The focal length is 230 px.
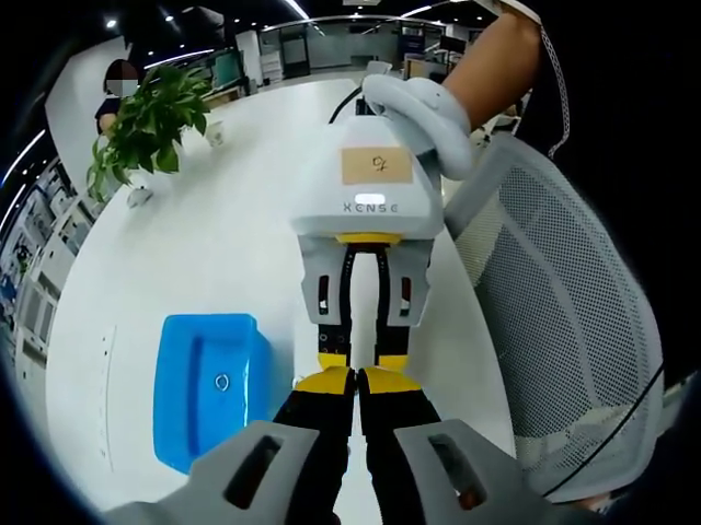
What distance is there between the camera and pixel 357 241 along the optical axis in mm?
95

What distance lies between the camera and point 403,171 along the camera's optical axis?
7.9 cm

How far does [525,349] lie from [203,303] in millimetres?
415

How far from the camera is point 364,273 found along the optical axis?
0.901 ft

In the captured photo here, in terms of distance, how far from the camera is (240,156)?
0.500m

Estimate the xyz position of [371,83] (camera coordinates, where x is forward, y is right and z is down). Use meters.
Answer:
(0.078, 0.007, -0.078)

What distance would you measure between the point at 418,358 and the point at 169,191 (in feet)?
2.210

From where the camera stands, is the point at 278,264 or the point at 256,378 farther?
the point at 278,264

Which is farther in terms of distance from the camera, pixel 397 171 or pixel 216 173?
pixel 216 173

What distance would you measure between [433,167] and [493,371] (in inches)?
8.49

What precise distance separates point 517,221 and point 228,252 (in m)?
0.401

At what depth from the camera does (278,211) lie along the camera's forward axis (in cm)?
35.2

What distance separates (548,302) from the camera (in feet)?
0.628

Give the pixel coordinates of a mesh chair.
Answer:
[559,329]

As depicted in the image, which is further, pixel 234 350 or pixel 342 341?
pixel 234 350

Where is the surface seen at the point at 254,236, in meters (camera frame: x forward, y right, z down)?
(0.322, -0.150, -0.039)

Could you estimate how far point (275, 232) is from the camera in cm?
32.4

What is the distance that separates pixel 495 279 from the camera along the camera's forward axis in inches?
10.93
